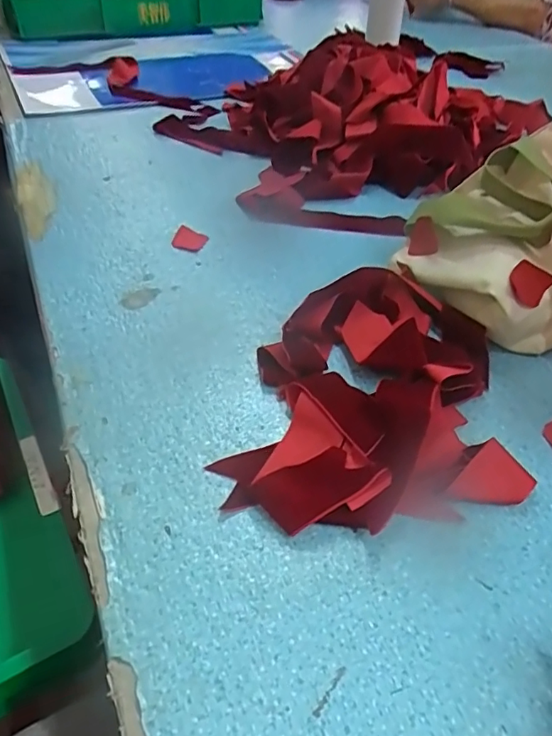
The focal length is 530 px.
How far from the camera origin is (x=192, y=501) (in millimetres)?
331

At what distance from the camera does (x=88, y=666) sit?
48.1 centimetres

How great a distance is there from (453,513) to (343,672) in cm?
11.5

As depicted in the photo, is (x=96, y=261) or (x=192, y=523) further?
(x=96, y=261)

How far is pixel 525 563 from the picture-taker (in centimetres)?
30.5

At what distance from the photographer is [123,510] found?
0.326 metres

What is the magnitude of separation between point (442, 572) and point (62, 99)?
848 mm

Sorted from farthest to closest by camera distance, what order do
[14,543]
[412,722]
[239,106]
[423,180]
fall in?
1. [239,106]
2. [423,180]
3. [14,543]
4. [412,722]

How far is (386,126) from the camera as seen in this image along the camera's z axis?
2.043 feet

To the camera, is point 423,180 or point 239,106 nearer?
point 423,180

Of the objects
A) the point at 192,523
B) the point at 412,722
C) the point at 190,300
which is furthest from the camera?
the point at 190,300

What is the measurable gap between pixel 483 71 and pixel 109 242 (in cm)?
85.9

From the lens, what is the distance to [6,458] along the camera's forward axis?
2.011 feet

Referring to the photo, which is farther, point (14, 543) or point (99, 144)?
point (99, 144)

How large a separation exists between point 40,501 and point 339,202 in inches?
17.73

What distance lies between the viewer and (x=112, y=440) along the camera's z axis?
36.4cm

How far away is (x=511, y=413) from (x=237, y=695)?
265mm

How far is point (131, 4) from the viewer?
1.050m

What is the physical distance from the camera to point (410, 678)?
261 mm

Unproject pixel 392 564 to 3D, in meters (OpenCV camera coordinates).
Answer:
(0.067, 0.113, 0.303)

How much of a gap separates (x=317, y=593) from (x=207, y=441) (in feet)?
0.410

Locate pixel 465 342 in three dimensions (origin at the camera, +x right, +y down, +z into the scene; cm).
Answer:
(15.3, -2.1, 42.2)

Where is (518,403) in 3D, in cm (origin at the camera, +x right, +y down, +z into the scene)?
(18.6, 2.7, 39.7)
